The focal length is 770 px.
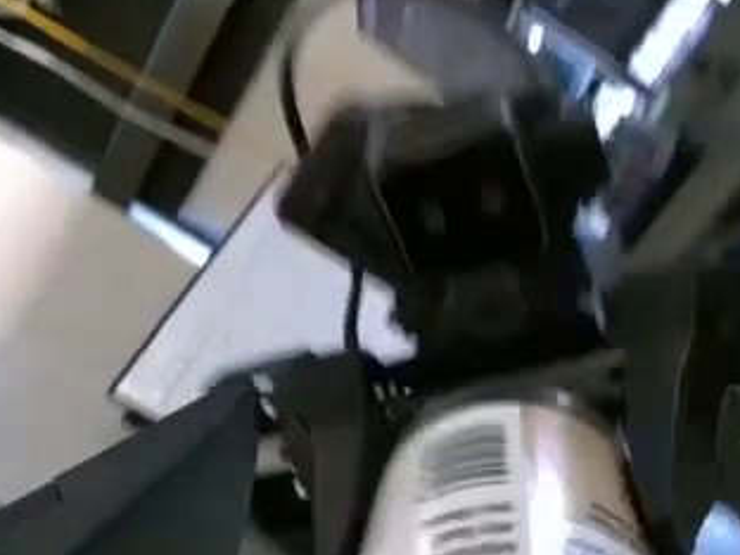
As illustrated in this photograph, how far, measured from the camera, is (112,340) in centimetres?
306.4

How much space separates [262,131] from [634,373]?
110.78 inches

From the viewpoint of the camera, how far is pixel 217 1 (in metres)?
2.757

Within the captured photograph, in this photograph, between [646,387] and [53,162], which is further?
[53,162]

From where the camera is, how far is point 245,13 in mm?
2774

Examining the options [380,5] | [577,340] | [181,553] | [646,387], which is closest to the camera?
[181,553]

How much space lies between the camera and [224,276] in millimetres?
2774

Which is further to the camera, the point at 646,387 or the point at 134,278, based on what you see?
the point at 134,278

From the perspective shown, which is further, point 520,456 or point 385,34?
point 385,34

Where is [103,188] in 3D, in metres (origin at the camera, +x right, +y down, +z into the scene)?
(-1.037, -0.347, 3.087)

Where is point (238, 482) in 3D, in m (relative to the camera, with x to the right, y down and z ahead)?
(-0.017, 0.026, 0.100)

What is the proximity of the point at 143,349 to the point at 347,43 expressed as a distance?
128.4 cm

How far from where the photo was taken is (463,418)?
0.158 meters

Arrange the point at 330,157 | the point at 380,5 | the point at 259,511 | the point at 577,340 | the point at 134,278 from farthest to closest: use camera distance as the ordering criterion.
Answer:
the point at 134,278, the point at 380,5, the point at 330,157, the point at 259,511, the point at 577,340

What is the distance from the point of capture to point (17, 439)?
2724 mm

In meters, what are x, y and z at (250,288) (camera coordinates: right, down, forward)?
(-0.417, 0.039, 2.763)

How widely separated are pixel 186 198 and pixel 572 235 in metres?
2.927

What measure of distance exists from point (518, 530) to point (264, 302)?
2.662 metres

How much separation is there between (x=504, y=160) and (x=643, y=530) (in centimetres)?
12.1

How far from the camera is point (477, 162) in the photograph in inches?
8.85

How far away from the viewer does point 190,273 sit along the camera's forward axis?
3009 mm

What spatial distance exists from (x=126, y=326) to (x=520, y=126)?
3.008m

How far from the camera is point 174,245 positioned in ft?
9.922
